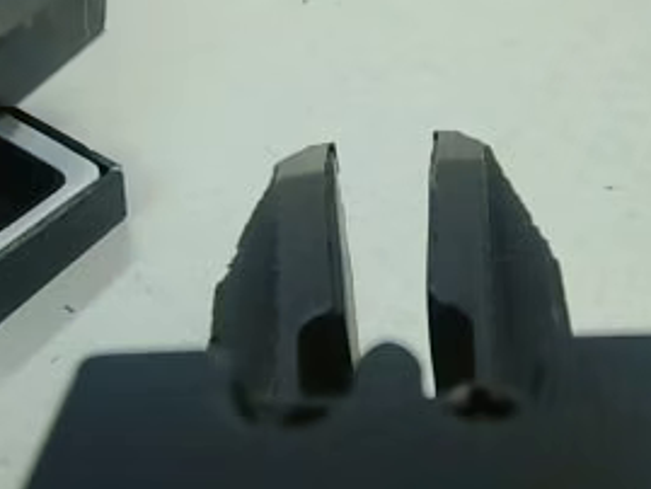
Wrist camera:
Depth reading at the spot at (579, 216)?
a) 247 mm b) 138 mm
a
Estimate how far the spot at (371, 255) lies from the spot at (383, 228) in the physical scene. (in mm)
12 mm
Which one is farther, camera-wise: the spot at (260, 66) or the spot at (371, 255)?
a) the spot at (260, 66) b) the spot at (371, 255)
a
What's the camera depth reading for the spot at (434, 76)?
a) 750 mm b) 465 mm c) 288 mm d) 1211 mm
c
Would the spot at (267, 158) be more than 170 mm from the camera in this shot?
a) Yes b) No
a
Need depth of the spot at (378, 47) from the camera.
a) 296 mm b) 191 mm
a
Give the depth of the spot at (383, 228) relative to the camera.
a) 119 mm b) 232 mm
b
